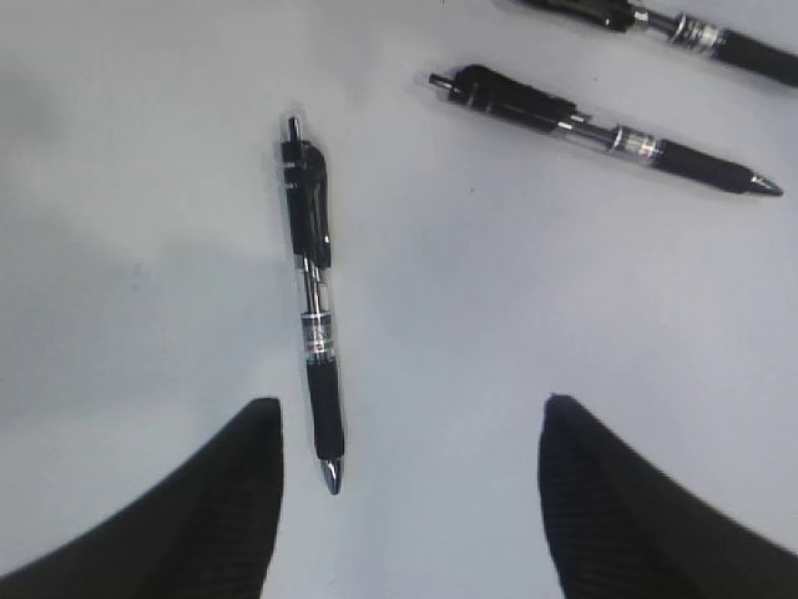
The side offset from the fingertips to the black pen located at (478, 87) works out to 2.6 cm right.
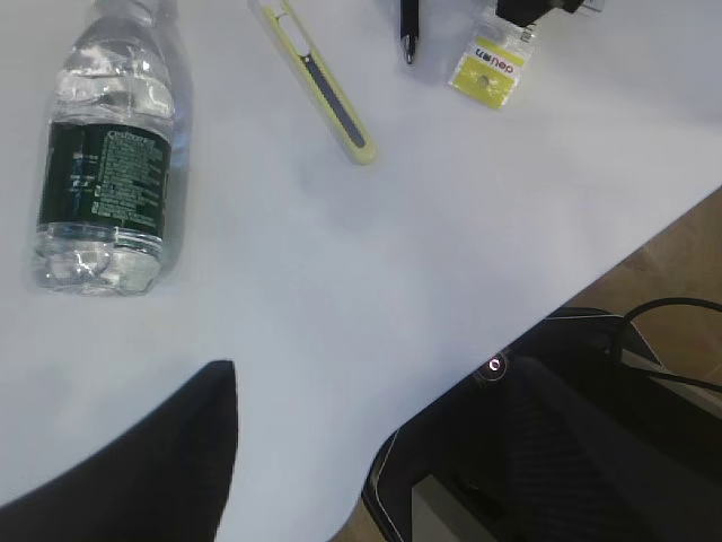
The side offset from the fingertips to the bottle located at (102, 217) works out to 12.8 cm left.
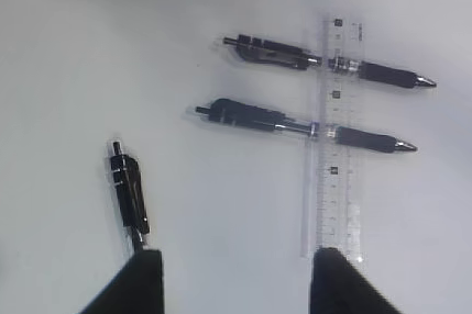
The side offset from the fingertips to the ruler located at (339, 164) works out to 6.8 cm right.
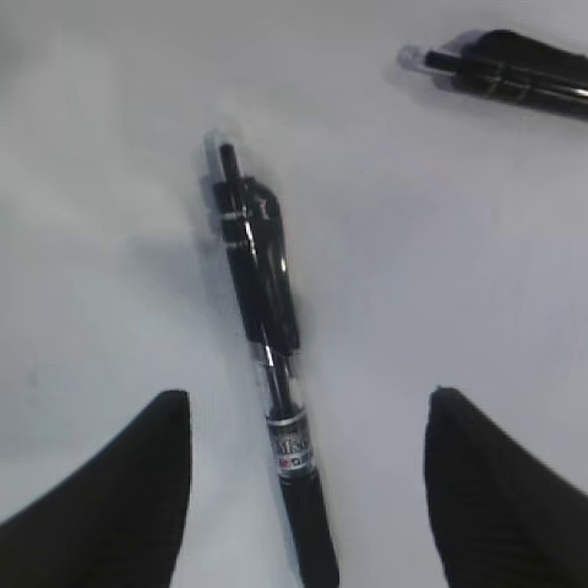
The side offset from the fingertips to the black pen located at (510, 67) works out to 4.9 cm right.
